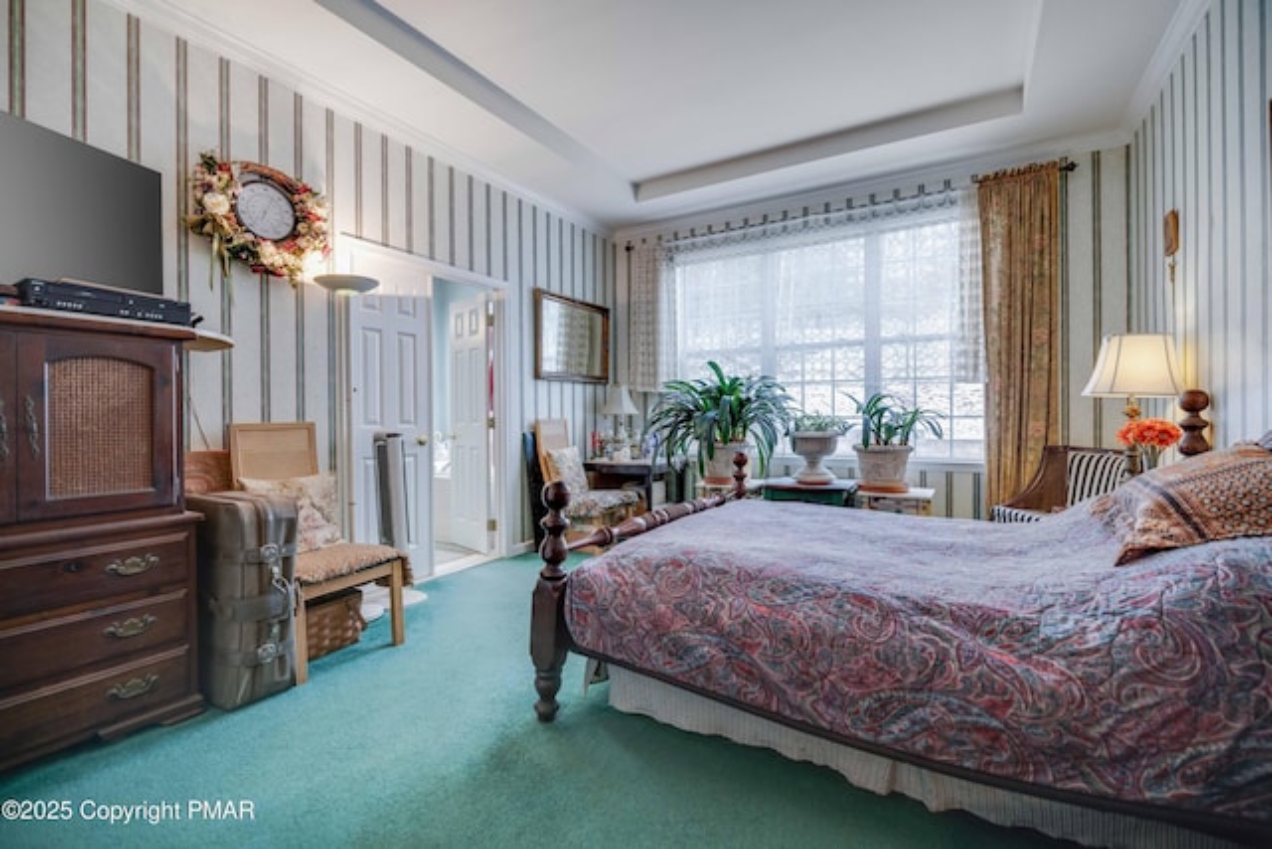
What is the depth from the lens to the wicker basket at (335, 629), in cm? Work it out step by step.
Edges: (360, 589), (310, 660)
True span across the line of sight ≈ 38.9 cm
Span in pixels = √((360 - 310)² + (660 - 589)²) = 87 px
Focal length ≈ 560 px
Depth = focal length · true span / span in pixels = 560 · 38.9 / 87 = 250.4 cm
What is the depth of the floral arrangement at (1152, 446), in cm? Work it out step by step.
Edges: (1179, 426), (1141, 468)
True span across the line of sight ≈ 24.0 cm
Span in pixels = √((1179 - 1141)² + (468 - 426)²) = 57 px
Depth = focal length · true span / span in pixels = 560 · 24.0 / 57 = 235.8 cm
